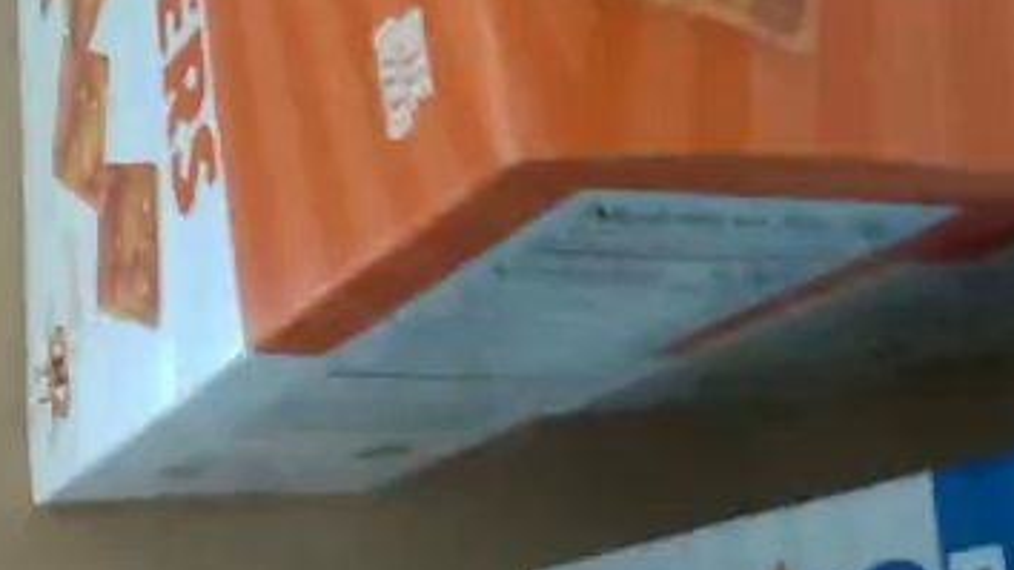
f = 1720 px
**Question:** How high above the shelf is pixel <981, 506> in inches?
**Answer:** Relative to the shelf, the height of pixel <981, 506> is 5.5 inches.

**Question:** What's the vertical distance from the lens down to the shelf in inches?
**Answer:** The camera is 13.8 inches above the shelf.

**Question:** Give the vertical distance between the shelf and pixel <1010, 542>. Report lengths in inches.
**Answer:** Measured up from the shelf, pixel <1010, 542> is at 5.7 inches.

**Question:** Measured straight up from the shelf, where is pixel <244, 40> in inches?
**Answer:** Measured up from the shelf, pixel <244, 40> is at 5.7 inches.

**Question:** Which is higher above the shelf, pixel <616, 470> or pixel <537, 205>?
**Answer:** Of pixel <616, 470> and pixel <537, 205>, pixel <537, 205> is higher.

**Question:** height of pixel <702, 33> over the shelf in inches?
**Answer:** Measured up from the shelf, pixel <702, 33> is at 8.4 inches.

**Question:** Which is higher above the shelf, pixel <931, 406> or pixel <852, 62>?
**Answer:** Of pixel <931, 406> and pixel <852, 62>, pixel <852, 62> is higher.

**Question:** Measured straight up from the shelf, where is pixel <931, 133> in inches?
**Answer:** Relative to the shelf, the height of pixel <931, 133> is 8.4 inches.

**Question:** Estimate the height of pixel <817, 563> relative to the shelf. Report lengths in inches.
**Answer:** Measured up from the shelf, pixel <817, 563> is at 3.9 inches.

